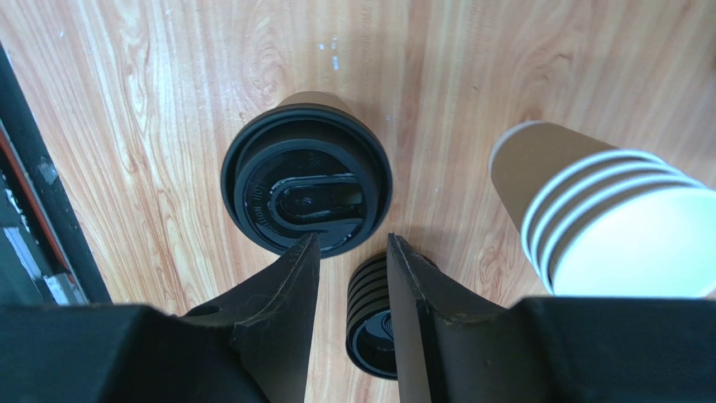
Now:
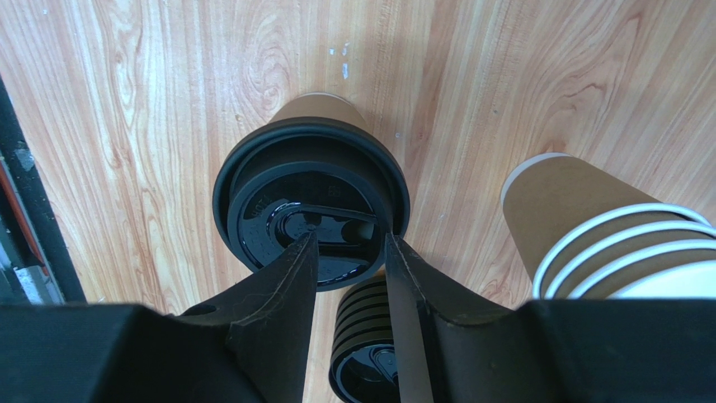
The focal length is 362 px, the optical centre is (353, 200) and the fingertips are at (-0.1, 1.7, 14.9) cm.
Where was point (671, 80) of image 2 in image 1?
[630, 45]
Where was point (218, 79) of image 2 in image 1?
[221, 81]
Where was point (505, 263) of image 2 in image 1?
[500, 230]
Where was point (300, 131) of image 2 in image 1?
[289, 116]
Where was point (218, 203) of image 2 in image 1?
[226, 189]
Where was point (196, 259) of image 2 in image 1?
[212, 253]
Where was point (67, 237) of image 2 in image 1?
[92, 243]
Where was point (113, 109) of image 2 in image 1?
[128, 118]
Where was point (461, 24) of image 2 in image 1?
[436, 11]
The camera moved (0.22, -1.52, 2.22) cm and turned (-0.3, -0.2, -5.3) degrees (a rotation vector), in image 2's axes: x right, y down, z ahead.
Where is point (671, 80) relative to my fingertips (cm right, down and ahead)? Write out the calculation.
Same point in image 1: (630, 45)
Lens distortion: small
With the camera's turn undone = (630, 45) rotated by (0.3, 0.2, 5.3) degrees = (646, 69)
Parallax in x = 646 - 671 = -25 px
Pixels from centre = 646 - 353 = 293 px
Depth = (focal length × move right - pixels from centre × move ahead) / parallax = (362 × 0.22 - 293 × 2.22) / (-25) = (79.64 - 650.46) / (-25) = -570.82 / (-25) = 22.8 cm
Right of the camera ≈ 20.3 cm
Down from the camera ≈ -7.6 cm
From the fingertips = (right, down, depth) - fingertips = (20.3, -7.6, 22.8) - (-0.1, 1.7, 14.9) = (20.4, -9.3, 7.9) cm
Is that point where the fingertips would close? no
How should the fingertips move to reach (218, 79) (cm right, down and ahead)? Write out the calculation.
Same point in image 1: (221, 81)
Lens distortion: small
With the camera's turn undone = (221, 81) rotated by (0.3, 0.2, 5.3) degrees = (234, 67)
Parallax in x = 234 - 218 = 16 px
Pixels from centre = 234 - 353 = -119 px
Depth = (focal length × move right - pixels from centre × move ahead) / parallax = (362 × 0.22 - (-119) × 2.22) / 16 = (79.64 - (-264.18)) / 16 = 343.82 / 16 = 21.5 cm
Right of the camera = (x - centre x) × depth / focal length = (218 - 353) × 21.5 / 362 = -8.0 cm
Down from the camera = (y - centre y) × depth / focal length = (79 - 200) × 21.5 / 362 = -7.2 cm
From the fingertips = (right, down, depth) - fingertips = (-8.0, -7.2, 21.5) - (-0.1, 1.7, 14.9) = (-7.9, -8.9, 6.6) cm
Is that point where the fingertips would close? no
